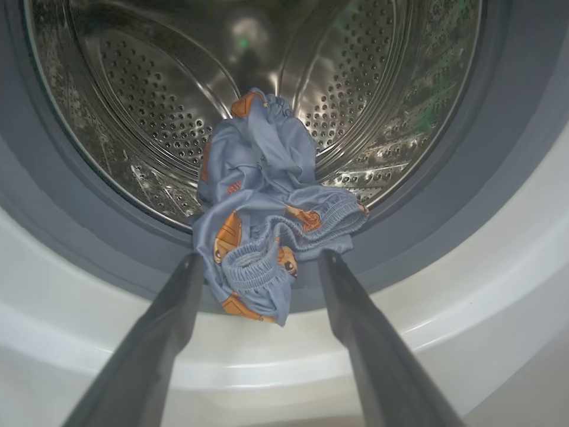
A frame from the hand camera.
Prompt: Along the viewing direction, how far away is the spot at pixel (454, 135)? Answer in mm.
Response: 216 mm

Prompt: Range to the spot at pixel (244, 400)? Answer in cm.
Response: 26.4 cm

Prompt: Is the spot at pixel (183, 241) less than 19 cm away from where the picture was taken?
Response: No

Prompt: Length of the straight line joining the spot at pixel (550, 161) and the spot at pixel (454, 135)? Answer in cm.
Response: 6.0 cm

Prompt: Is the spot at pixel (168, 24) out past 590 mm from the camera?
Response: No

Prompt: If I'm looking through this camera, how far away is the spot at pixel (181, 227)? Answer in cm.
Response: 25.7 cm

